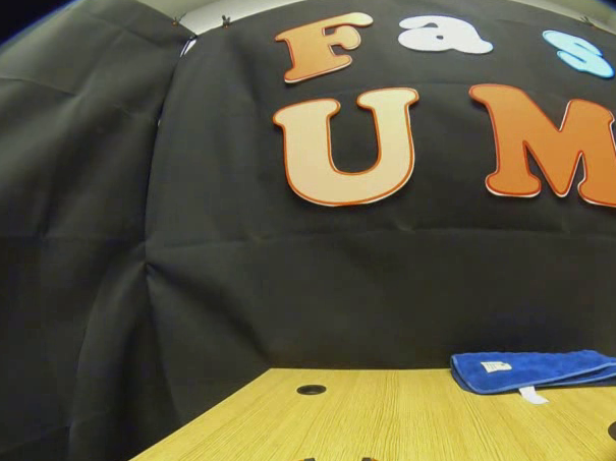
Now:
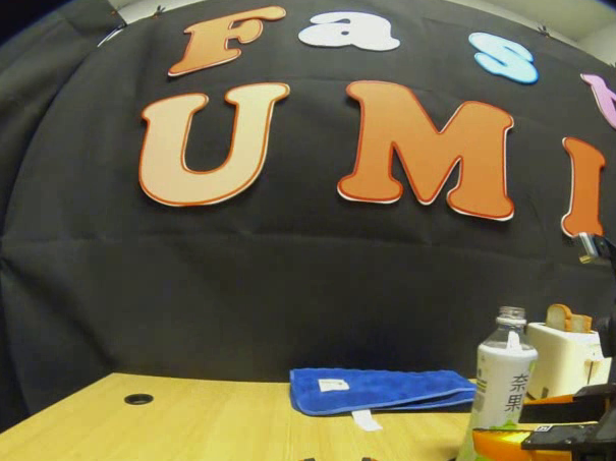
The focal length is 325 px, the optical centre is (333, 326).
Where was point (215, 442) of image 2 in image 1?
[408, 422]
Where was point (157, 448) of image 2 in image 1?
[354, 431]
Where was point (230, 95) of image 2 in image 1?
[362, 100]
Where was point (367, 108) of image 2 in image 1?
[493, 110]
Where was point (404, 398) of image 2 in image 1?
[561, 374]
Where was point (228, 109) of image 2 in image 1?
[363, 113]
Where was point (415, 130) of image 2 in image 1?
[539, 129]
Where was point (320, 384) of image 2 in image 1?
[484, 366]
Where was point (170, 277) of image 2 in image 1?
[336, 272]
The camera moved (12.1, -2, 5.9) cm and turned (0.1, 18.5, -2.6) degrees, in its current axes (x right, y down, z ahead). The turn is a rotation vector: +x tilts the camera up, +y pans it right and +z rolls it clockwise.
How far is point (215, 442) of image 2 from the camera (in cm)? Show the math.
In image 1: (408, 422)
Lens distortion: too large to triangulate
Estimated depth ~ 41.4 cm
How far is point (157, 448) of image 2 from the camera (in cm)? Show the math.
In image 1: (354, 431)
Lens distortion: too large to triangulate
Estimated depth ~ 37.0 cm
